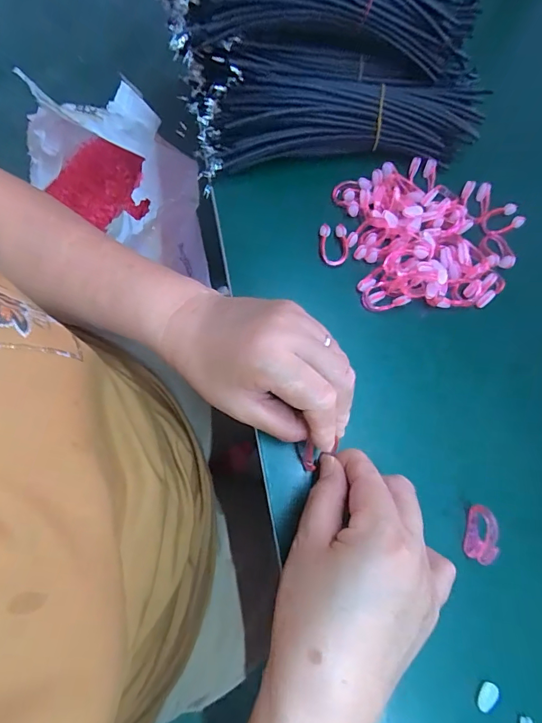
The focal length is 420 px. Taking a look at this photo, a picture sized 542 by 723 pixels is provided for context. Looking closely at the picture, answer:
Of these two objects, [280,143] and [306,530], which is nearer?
[306,530]

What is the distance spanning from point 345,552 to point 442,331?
0.642ft

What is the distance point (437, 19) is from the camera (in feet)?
1.085

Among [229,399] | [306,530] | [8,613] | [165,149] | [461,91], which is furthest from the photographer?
[165,149]

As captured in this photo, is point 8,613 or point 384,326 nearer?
point 8,613

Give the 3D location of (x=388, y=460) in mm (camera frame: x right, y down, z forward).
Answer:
(84, 71, 304)

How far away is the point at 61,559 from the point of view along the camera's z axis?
0.192 m

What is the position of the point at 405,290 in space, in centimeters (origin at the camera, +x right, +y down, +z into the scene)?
(10.3, -5.5, 32.3)

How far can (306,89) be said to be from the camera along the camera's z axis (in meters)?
0.328

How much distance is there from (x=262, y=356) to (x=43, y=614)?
0.150m

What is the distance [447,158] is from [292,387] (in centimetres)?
27.6

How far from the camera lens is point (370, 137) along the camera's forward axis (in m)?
0.355

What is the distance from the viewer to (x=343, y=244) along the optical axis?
1.115ft

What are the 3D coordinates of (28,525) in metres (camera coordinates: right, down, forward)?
(-0.107, 0.072, 0.186)

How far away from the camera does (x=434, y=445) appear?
0.308m

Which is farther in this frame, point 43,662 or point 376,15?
point 376,15

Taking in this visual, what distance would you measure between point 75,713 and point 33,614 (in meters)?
0.042

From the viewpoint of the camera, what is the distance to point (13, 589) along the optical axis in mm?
171

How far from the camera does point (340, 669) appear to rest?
191 millimetres

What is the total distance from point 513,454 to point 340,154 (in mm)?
274

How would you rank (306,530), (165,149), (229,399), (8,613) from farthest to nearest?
1. (165,149)
2. (229,399)
3. (306,530)
4. (8,613)

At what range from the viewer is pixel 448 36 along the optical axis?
335mm
